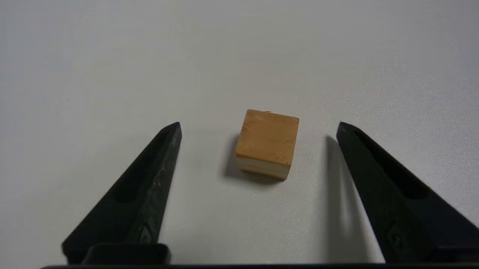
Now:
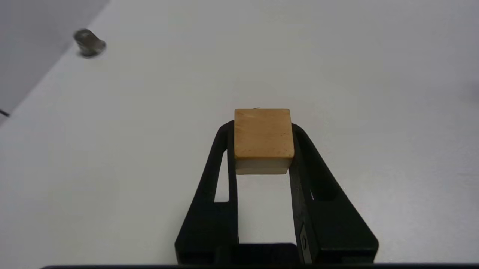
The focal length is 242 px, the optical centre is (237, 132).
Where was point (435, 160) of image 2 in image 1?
out of view
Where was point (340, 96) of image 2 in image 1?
[366, 28]
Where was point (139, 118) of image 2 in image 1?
[69, 58]
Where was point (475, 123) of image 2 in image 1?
out of view
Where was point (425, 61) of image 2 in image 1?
out of view
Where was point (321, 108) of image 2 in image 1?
[339, 45]
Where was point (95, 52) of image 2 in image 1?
out of view
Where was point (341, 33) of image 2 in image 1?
out of view
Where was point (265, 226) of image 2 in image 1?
[259, 218]
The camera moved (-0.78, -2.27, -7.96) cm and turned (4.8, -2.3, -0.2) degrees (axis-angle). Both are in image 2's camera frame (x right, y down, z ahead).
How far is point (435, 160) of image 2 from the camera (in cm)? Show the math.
Same point in image 1: out of view, so can't triangulate
Estimated depth ≈ 21.9 cm
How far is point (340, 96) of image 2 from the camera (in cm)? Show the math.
Same point in image 1: (366, 28)
Lens distortion: small
Without the rotation = (366, 28) rotated by (-4.8, 2.3, 0.2) degrees = (375, 50)
Parallax in y = 50 − 96 = -46 px
Pixels from centre = 50 − 132 = -82 px
Depth = (focal length × move down − pixels from centre × move ahead) / parallax = (242 × (-2.27) − (-82) × (-7.96)) / (-46) = (-549.34 − 652.72) / (-46) = -1202.06 / (-46) = 26.1 cm
